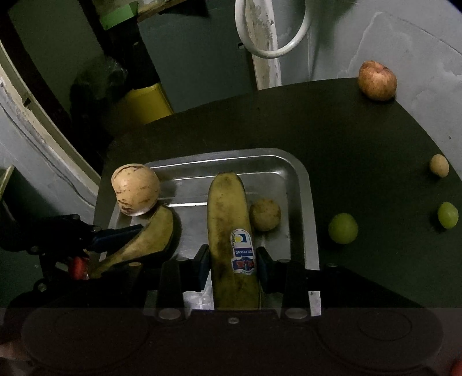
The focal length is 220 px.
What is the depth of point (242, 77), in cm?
90.2
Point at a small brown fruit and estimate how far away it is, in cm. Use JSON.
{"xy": [264, 214], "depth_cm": 16.9}
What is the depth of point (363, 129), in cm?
23.1
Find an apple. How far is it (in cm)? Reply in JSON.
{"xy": [376, 80], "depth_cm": 22.1}
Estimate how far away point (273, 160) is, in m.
0.21
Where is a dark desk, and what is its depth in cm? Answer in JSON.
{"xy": [332, 150], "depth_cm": 22.2}
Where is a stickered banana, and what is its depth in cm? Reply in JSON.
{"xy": [228, 220], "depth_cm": 14.2}
